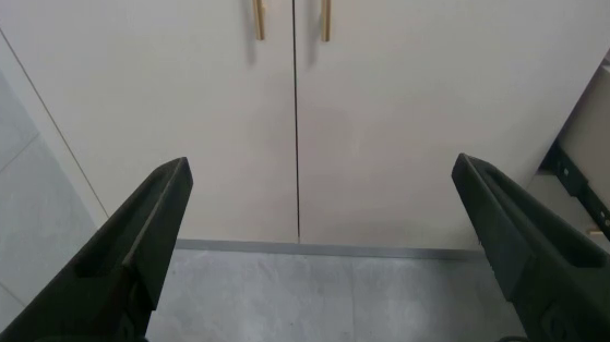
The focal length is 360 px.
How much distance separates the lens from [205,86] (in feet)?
1.645

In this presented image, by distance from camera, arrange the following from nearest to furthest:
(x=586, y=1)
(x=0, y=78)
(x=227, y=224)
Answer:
1. (x=586, y=1)
2. (x=0, y=78)
3. (x=227, y=224)

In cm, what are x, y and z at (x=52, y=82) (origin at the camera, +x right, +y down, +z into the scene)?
(-36.9, -13.0, 50.2)

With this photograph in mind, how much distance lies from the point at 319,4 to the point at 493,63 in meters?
0.243

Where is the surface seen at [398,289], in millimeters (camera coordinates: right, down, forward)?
(204, 261, 768)

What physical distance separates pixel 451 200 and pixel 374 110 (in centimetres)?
24.8

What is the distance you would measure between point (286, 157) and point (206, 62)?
7.60 inches

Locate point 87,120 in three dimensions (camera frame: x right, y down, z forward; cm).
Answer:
(-34.2, -8.0, 54.2)

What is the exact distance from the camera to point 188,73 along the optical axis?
0.490 metres

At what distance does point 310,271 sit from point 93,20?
2.027ft

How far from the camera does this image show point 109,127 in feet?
1.806

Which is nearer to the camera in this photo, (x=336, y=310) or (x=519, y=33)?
(x=519, y=33)

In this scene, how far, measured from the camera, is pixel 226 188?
63.4 cm

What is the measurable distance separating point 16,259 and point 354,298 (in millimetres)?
612

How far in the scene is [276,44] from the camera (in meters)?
0.461

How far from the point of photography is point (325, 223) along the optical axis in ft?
2.274

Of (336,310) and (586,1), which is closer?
(586,1)

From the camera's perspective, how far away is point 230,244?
817 mm

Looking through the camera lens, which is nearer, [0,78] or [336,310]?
[0,78]

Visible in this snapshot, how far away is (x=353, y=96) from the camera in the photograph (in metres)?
0.508

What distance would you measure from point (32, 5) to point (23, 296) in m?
0.437

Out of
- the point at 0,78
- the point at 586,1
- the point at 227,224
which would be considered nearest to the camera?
the point at 586,1

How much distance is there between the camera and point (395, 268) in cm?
80.9
